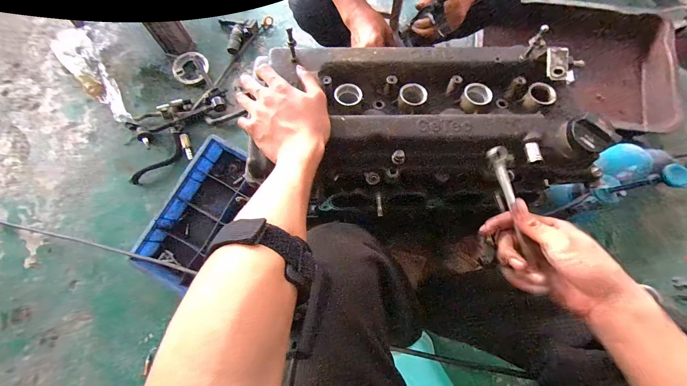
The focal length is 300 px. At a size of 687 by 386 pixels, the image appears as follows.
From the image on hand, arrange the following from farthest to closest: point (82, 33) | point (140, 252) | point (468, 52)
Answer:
point (82, 33), point (140, 252), point (468, 52)

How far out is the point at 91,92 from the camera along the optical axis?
105.2 centimetres

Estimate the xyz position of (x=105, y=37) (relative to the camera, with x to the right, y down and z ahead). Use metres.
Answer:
(-0.870, -0.570, 1.079)

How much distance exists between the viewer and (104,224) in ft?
3.06

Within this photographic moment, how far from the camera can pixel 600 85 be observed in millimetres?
1009

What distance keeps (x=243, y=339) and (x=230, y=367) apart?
12 millimetres

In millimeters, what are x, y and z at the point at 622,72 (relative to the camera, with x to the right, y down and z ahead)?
(944, -409, 1001)

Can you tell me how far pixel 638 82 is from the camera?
1.00m

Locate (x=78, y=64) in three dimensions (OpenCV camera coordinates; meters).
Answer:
(-0.931, -0.453, 1.039)

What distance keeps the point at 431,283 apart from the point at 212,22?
45.68 inches

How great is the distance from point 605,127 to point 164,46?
47.46 inches

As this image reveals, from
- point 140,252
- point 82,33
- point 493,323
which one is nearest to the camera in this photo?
point 493,323

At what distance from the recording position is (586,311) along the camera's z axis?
11.15 inches

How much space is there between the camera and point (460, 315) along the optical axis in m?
0.49

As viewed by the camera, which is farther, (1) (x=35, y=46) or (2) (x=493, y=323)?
(1) (x=35, y=46)

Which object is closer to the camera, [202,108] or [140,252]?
[140,252]

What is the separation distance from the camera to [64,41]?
1071mm

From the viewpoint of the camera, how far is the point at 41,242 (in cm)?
92.0

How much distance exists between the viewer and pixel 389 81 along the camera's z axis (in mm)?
394

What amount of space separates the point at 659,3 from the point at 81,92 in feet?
6.72

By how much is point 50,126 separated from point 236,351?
1.36 metres

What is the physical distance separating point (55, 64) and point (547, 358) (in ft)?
5.43

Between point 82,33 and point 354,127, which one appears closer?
point 354,127
